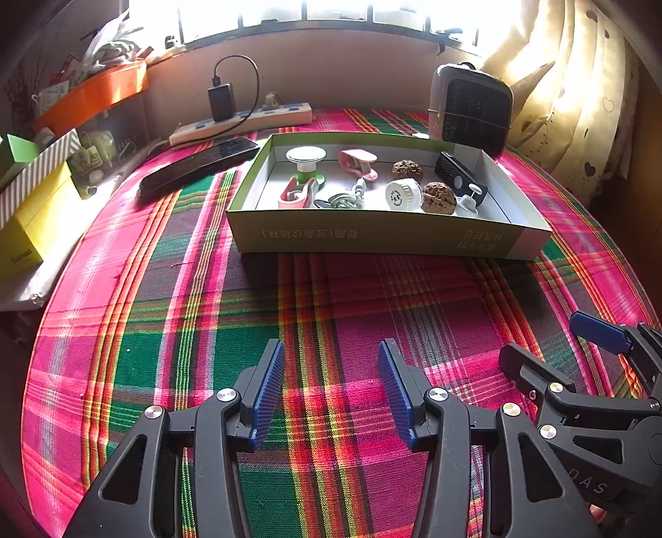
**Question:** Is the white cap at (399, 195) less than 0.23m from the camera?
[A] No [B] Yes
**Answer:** B

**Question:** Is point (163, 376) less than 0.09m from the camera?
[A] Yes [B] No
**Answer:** B

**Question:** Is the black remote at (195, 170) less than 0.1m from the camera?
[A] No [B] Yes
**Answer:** A

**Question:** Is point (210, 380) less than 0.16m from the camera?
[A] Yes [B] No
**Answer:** A

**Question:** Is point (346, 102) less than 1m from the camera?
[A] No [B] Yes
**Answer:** B

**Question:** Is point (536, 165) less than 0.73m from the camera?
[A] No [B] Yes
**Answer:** B

